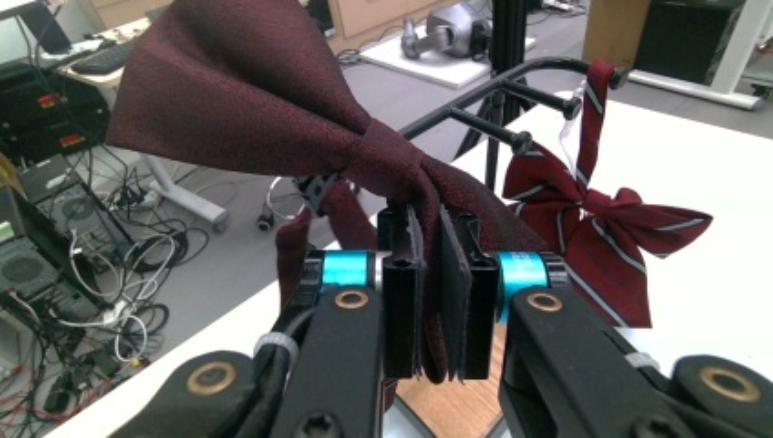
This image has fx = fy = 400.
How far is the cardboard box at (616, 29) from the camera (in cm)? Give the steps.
True span ≈ 25.6 cm
Edge pixels: (587, 25), (641, 34)
Apparent span = sqrt((641 - 587)^2 + (34 - 25)^2) = 55 px
Depth = focal length * true span / apparent span = 400 * 25.6 / 55 = 186.2 cm
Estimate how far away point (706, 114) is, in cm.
164.2
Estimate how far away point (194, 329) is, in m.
1.20
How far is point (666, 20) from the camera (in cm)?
168.5
